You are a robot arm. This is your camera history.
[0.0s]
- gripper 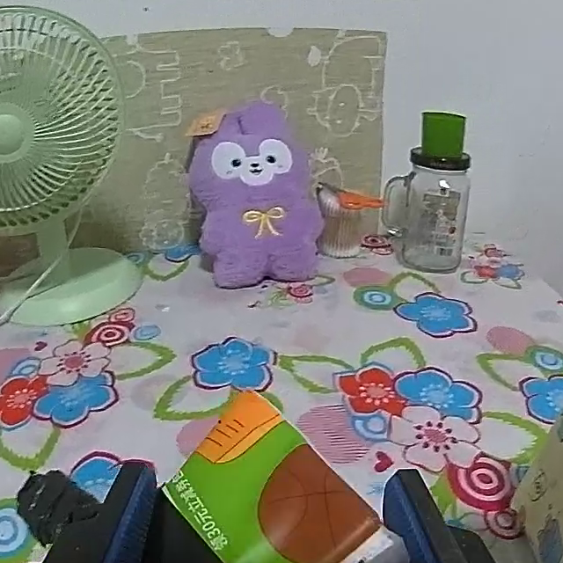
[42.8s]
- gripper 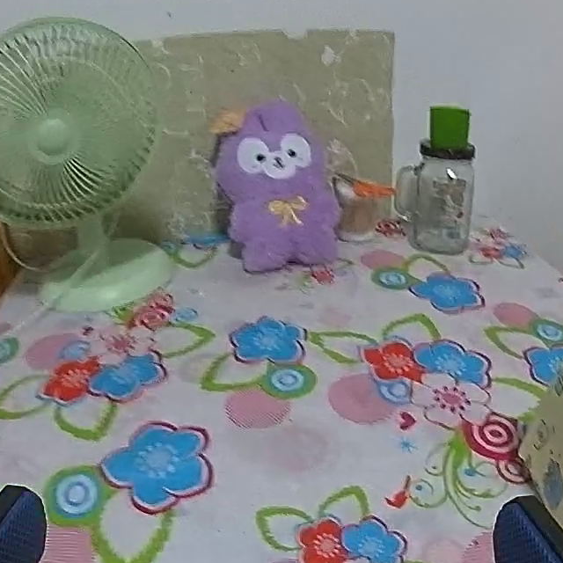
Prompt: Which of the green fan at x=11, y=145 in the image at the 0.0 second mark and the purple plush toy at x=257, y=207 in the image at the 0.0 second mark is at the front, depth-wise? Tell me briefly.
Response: That would be the green fan.

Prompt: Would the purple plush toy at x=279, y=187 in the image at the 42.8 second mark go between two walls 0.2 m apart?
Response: Yes

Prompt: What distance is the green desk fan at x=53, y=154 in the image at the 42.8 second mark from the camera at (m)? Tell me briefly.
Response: Estimated at 0.453 m.

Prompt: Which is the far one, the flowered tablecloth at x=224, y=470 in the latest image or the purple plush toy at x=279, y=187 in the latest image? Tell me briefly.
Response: The purple plush toy lies farther out.

